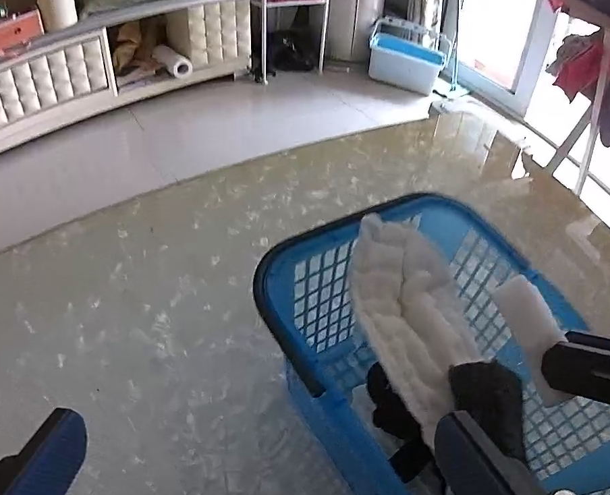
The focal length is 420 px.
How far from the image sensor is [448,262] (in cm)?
30.0

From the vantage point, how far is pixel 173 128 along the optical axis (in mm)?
1288

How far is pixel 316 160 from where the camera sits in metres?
0.513

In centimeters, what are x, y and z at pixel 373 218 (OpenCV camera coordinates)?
(4.3, -1.8, 25.7)

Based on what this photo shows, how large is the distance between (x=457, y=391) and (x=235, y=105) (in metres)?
1.383

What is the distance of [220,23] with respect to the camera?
4.457ft

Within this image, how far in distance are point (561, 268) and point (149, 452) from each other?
469 millimetres

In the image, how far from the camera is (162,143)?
1.222 meters

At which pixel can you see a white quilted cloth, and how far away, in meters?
(406, 311), 0.244 meters

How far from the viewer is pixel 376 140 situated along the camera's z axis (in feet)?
1.842

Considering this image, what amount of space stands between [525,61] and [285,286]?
1.804 metres

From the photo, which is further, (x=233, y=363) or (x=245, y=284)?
(x=245, y=284)

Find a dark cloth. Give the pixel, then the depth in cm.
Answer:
(488, 398), 20.3 cm

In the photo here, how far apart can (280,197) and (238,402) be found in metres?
0.240

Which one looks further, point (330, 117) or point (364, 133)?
point (330, 117)

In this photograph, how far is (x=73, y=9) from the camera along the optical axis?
3.280ft

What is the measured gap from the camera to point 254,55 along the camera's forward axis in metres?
1.542

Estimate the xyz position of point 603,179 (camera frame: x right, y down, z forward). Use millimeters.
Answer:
(1281, -322, 1418)

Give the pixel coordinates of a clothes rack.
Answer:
(600, 99)

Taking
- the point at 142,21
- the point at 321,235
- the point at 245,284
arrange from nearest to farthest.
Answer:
the point at 321,235 < the point at 245,284 < the point at 142,21
